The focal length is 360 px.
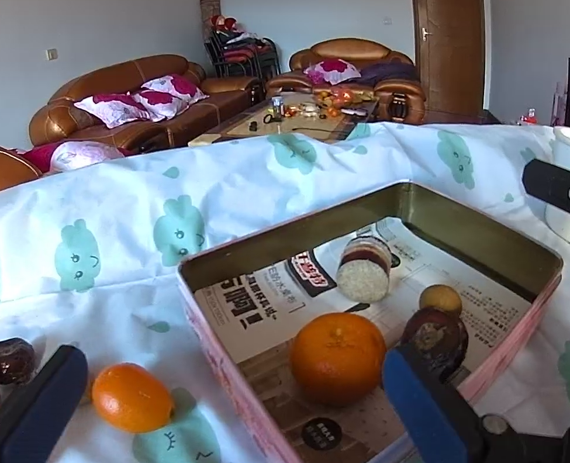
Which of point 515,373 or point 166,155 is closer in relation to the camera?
point 515,373

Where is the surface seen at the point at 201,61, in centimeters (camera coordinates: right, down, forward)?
(-97.0, -212.4, 398.7)

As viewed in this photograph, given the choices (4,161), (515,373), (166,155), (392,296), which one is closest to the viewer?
(515,373)

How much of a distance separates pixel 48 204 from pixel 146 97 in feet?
8.24

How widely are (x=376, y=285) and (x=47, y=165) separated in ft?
4.41

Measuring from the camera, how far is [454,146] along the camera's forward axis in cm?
34.1

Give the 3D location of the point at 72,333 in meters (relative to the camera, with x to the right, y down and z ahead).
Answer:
(-0.142, 0.069, 0.204)

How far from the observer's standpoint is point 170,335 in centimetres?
20.5

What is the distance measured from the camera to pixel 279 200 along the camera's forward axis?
11.91 inches

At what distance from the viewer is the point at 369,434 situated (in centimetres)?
14.8

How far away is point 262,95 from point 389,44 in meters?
1.70

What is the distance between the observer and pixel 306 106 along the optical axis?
81.66 inches

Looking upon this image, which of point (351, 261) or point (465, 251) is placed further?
point (465, 251)

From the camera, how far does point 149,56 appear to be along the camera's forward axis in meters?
3.15

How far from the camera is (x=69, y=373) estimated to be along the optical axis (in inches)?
3.20

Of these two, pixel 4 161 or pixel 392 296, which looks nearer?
pixel 392 296

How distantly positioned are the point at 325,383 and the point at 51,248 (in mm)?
249

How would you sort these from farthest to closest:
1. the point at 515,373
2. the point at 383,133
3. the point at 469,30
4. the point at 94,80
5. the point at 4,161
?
the point at 469,30
the point at 94,80
the point at 4,161
the point at 383,133
the point at 515,373

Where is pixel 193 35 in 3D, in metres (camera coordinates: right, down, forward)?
(-1.032, -2.419, 3.806)

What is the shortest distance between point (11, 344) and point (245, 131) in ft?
5.47

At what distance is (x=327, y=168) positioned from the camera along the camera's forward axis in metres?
0.30

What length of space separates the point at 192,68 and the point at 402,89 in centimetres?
216.2

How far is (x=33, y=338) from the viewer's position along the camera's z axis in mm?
198
